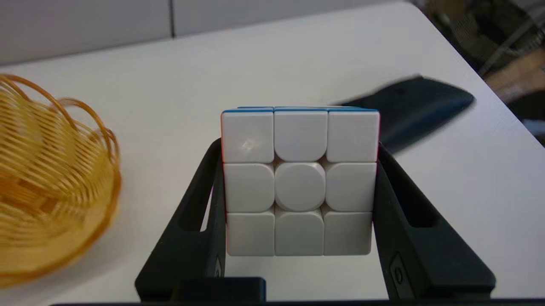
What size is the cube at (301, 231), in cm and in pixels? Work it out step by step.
Physical span ≈ 2.0 cm
Endpoints: (275, 231), (323, 231)
Span in pixels = 323 - 275 = 48 px
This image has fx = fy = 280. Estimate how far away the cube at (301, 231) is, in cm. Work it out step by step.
Distance = focal length × physical span / span in pixels = 280 × 2.0 / 48 = 11.7 cm
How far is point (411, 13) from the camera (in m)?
0.444
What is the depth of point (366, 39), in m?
0.378
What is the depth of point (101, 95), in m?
0.239
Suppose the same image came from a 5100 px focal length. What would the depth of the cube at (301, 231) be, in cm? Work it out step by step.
Distance = focal length × physical span / span in pixels = 5100 × 2.0 / 48 = 212.5 cm
